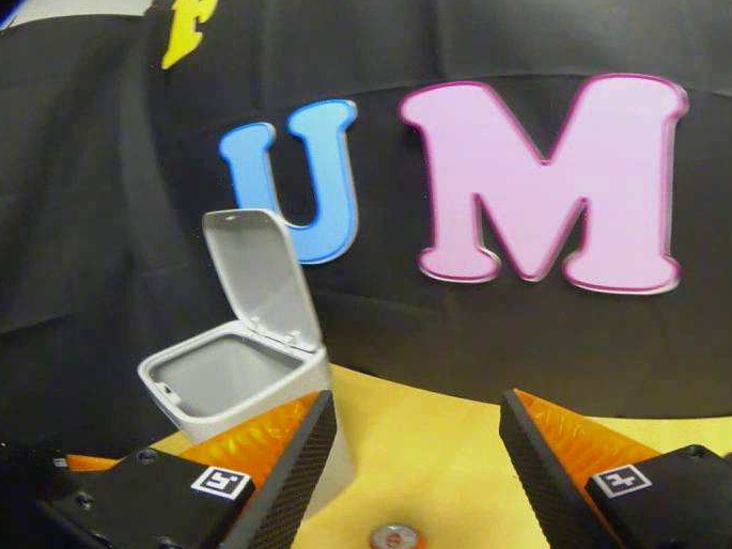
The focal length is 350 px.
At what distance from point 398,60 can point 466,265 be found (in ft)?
1.144

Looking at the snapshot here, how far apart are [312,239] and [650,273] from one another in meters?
0.523

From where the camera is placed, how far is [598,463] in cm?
7.0

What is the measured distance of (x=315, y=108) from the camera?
0.480 m

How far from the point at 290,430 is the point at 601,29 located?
520 millimetres

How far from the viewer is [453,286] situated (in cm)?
49.1

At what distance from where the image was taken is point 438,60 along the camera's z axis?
1.186 ft

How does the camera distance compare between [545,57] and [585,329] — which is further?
[585,329]

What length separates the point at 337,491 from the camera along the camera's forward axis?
44.6cm

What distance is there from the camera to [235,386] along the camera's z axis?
0.496 m

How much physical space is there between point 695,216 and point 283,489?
476mm

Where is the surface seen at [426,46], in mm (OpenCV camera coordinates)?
(71, -350, 360)

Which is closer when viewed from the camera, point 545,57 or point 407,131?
point 545,57

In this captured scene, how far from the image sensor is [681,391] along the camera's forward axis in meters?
0.346

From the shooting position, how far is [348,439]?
58.7 centimetres

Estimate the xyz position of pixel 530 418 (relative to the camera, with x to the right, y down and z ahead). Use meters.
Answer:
(0.061, 0.063, 0.109)
